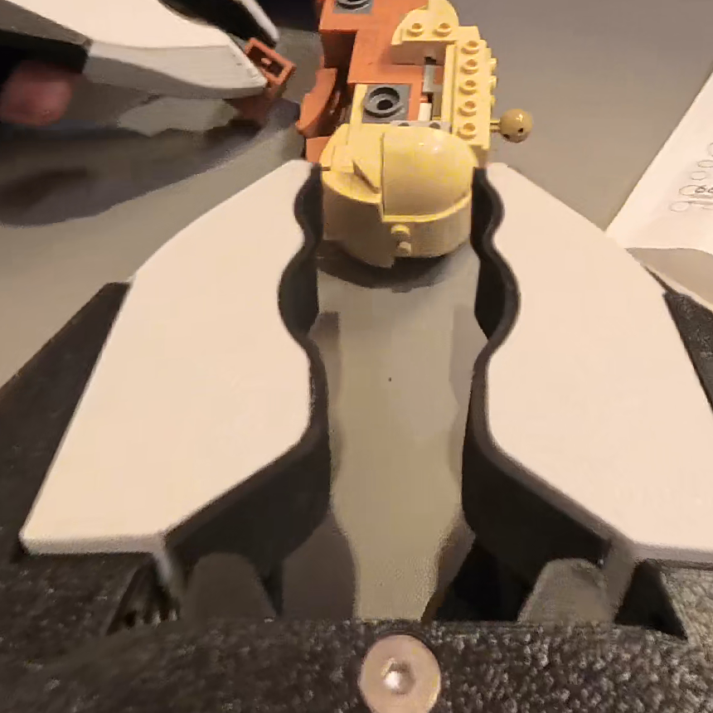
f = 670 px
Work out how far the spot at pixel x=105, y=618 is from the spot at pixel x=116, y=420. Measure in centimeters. Around 2.2 cm.
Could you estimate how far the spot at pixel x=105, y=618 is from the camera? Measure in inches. The camera is 2.5 in from the spot at pixel x=105, y=618.
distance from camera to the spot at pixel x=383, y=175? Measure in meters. 0.159 m, roughly.
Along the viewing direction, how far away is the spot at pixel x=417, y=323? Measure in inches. It's 7.5 in away.
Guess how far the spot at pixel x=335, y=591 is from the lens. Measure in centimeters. It's roughly 16.8 cm from the lens.
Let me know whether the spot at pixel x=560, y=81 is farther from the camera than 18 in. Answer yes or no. no
